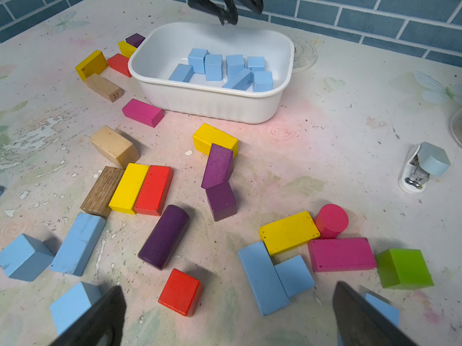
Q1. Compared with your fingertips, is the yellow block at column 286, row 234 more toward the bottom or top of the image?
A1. The yellow block at column 286, row 234 is nearer the top of the image than the fingertips.

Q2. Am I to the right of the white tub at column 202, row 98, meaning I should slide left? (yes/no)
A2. yes

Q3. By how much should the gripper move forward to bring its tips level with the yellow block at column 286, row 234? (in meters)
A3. 0.121 meters forward.

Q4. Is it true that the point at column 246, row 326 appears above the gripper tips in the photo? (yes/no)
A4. No.

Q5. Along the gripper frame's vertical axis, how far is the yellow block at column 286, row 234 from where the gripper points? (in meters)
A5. Shift 0.078 meters down.

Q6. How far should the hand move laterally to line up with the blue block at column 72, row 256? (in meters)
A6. I'd say 0.162 meters to the left.

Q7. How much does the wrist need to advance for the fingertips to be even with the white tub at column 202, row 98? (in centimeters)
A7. 26.5 centimeters.

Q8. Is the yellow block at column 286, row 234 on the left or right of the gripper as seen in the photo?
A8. Right, I think.

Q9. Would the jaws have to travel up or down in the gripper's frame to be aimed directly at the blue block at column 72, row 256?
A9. Move the gripper down.

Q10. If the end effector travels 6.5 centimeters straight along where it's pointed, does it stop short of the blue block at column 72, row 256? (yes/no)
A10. yes

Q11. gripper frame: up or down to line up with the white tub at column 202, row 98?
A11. Move the gripper up.

